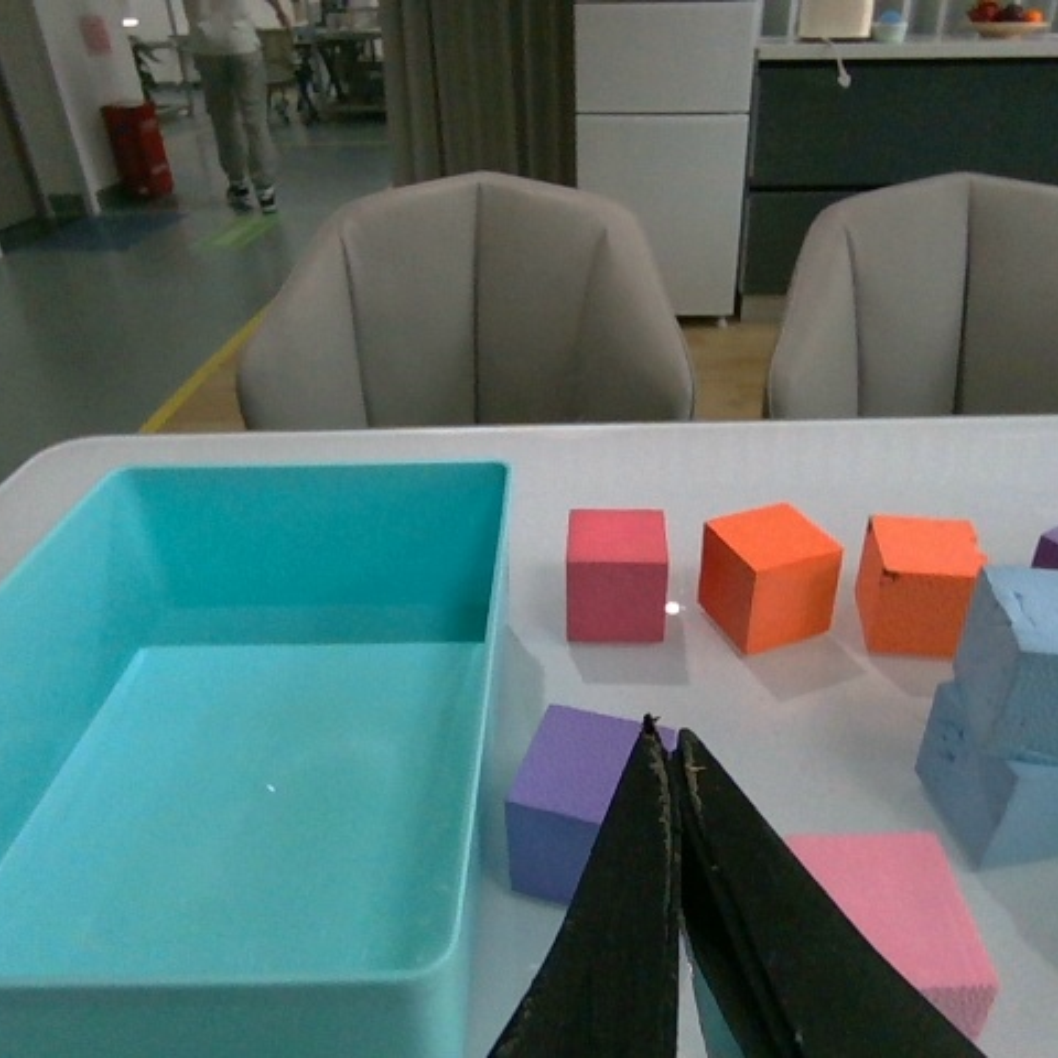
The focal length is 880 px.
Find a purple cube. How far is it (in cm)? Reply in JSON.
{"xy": [580, 796], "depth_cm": 34.6}
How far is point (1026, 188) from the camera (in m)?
0.967
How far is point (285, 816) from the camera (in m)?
0.421
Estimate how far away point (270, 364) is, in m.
0.867
